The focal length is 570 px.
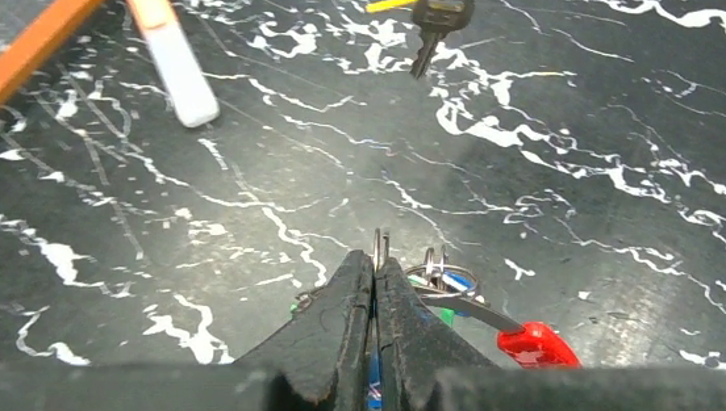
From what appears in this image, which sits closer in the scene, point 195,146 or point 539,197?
point 539,197

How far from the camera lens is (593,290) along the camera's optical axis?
0.945ft

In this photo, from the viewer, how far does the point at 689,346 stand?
0.27 m

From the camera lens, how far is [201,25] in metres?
0.38

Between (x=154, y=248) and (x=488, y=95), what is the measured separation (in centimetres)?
21.2

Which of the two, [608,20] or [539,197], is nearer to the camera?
[539,197]

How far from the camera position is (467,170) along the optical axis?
32.1cm

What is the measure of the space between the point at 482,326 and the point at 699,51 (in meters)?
0.23

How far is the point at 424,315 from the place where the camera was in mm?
97

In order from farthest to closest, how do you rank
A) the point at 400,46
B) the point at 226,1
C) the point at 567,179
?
the point at 226,1, the point at 400,46, the point at 567,179

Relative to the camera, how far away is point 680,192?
1.012 feet

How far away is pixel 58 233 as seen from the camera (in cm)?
31.8

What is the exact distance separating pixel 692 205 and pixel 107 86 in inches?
13.93

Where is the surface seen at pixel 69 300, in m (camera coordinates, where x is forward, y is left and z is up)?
(0.301, 0.153, -0.049)

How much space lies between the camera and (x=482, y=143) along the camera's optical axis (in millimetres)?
328

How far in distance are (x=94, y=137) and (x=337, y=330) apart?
0.995 feet

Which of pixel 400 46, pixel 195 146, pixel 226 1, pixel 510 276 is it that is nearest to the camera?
pixel 510 276

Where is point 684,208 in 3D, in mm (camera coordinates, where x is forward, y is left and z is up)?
(305, -177, -1)

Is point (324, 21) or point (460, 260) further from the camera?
point (324, 21)

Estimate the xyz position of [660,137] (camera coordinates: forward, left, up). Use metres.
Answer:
(0.324, -0.174, 0.040)

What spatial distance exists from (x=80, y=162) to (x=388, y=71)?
7.51 inches

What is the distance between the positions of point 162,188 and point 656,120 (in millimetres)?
291

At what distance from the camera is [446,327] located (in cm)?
9.2
